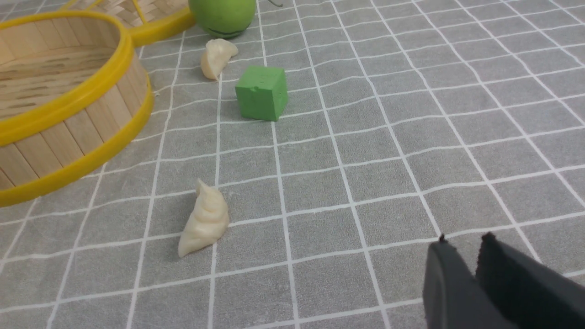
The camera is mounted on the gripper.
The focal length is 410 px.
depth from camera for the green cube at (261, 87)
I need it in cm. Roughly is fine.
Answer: around 35 cm
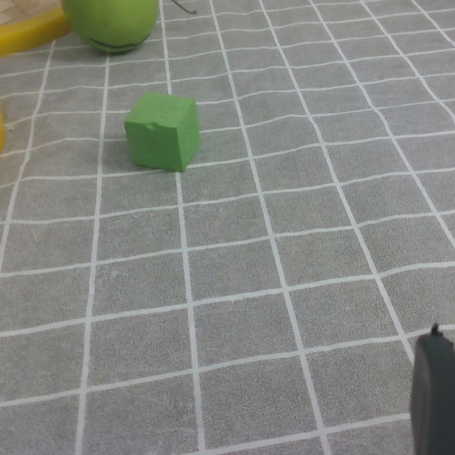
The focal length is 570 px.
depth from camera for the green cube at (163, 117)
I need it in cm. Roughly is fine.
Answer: around 34 cm
